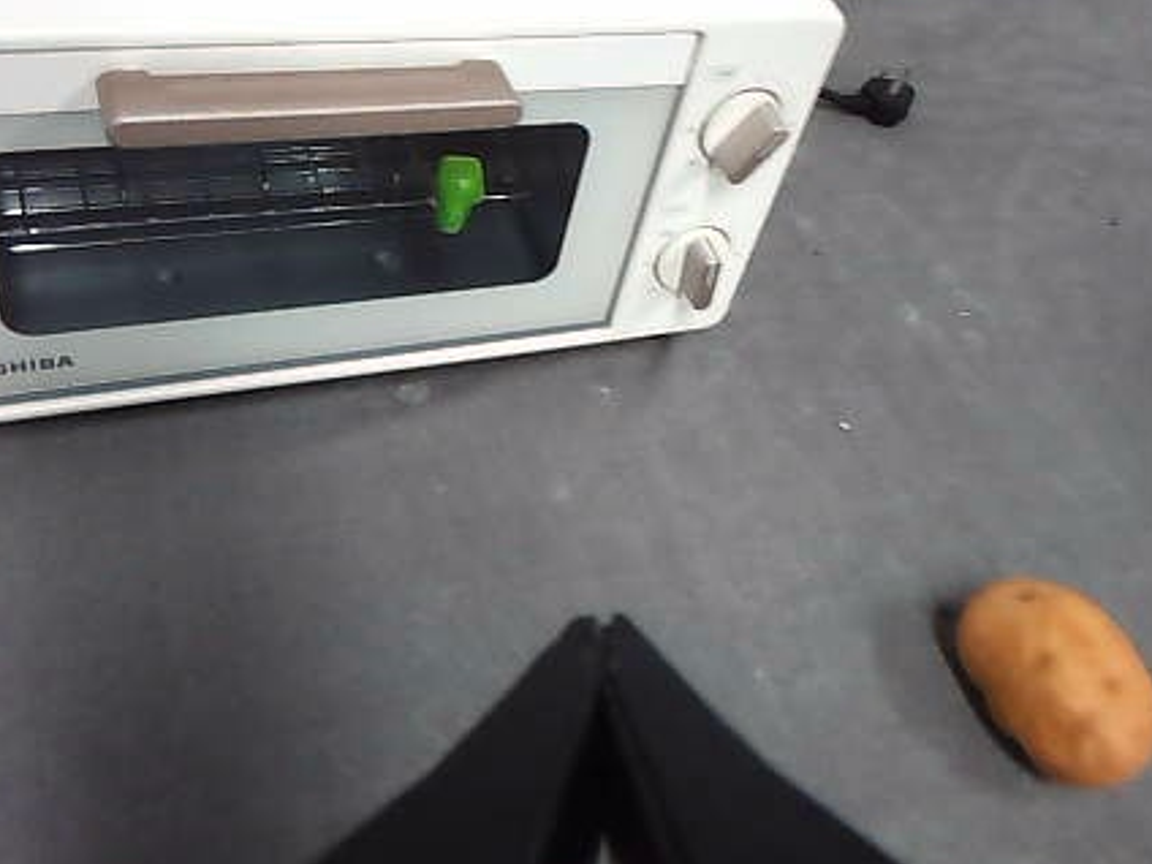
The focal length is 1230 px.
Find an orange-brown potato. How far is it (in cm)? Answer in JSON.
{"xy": [1063, 680], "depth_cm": 48.8}
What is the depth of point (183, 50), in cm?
39.1
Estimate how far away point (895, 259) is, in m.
0.727
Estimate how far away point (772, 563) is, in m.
0.561
